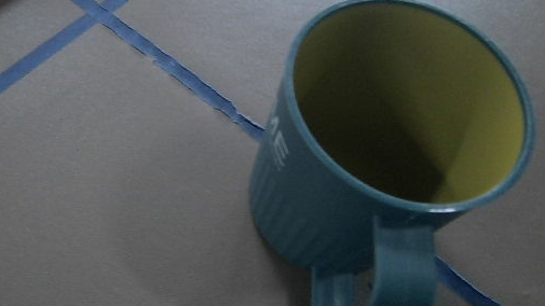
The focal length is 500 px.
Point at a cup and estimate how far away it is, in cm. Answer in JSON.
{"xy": [400, 124], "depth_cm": 22.0}
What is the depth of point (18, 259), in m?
0.213
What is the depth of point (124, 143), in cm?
24.7
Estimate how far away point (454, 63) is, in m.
0.189
